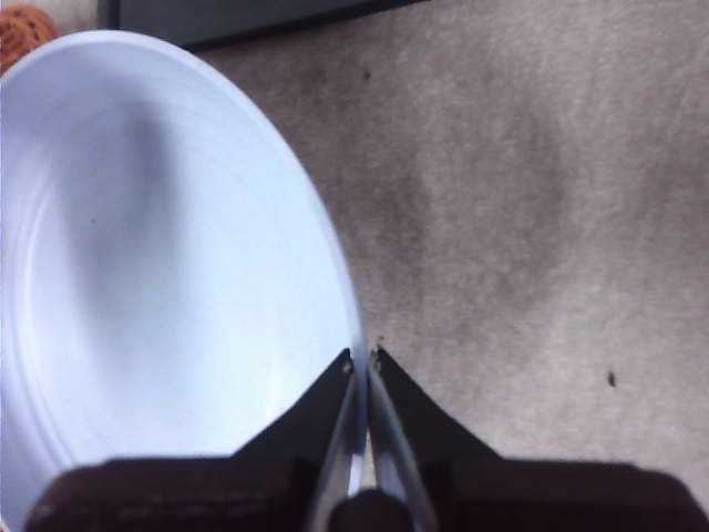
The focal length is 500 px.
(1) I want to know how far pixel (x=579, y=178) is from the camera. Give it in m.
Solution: roughly 0.192m
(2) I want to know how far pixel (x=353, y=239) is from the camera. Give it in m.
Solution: roughly 0.240m
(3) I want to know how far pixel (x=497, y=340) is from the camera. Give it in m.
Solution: roughly 0.206m
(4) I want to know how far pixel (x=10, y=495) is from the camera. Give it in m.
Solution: roughly 0.194m
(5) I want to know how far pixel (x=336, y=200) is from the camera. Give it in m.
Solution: roughly 0.245m
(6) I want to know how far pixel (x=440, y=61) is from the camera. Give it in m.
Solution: roughly 0.219m
